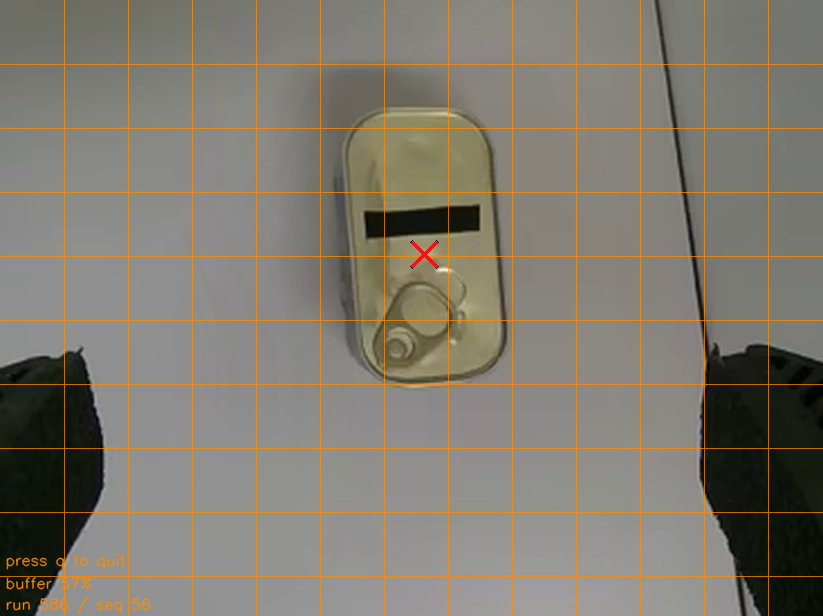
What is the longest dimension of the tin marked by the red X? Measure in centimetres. 9.9 centimeters.
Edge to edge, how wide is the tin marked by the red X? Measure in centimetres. 5.7 centimeters.
